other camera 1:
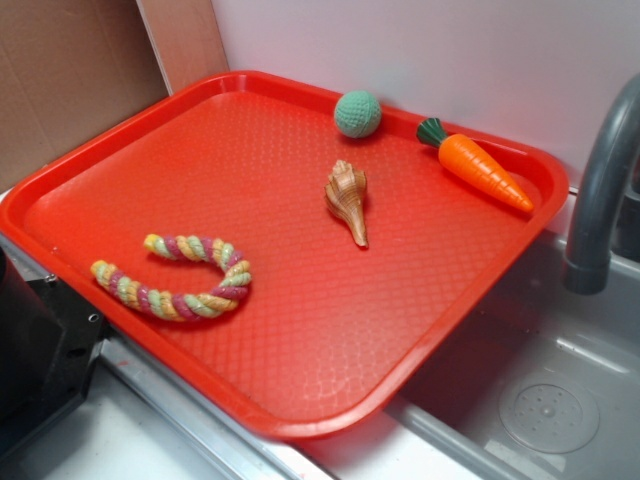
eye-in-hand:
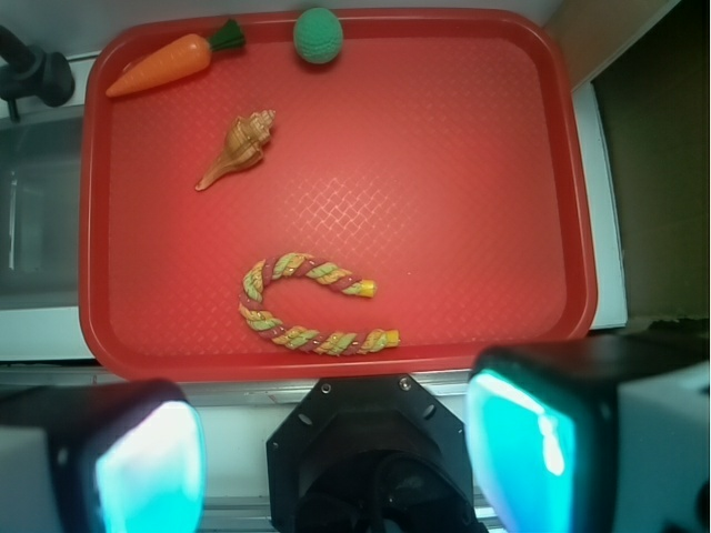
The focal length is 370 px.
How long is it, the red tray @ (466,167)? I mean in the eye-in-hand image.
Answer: 40 cm
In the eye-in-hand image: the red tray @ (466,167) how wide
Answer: 25 cm
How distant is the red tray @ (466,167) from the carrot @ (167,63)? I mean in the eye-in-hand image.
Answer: 25 cm
